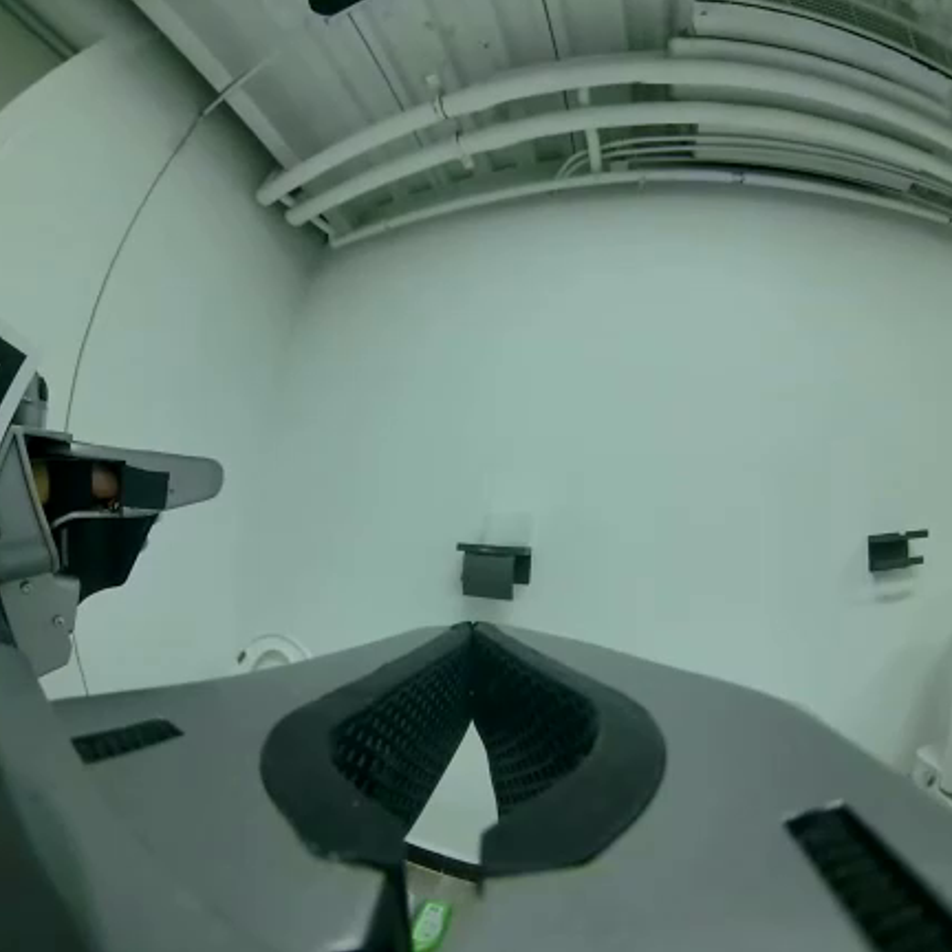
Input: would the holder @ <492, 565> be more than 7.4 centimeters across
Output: Yes.
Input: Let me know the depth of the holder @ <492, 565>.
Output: 79 centimeters.
